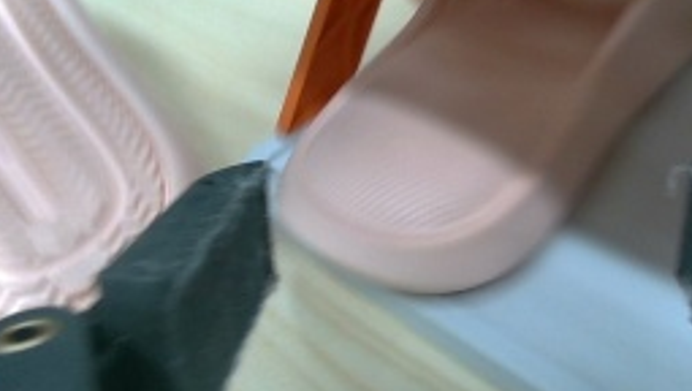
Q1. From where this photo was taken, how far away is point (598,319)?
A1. Approx. 6.5 in.

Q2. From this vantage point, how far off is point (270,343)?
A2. Approx. 7.4 in.

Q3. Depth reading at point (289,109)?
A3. Approx. 9.5 in.

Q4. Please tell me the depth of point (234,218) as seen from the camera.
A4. Approx. 3.3 in.

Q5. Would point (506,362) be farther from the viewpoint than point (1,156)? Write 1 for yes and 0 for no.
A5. 0

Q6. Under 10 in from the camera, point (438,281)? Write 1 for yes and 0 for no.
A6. 1

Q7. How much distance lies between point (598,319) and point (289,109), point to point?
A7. Approx. 5.5 in.

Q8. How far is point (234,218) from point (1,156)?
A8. Approx. 5.9 in.

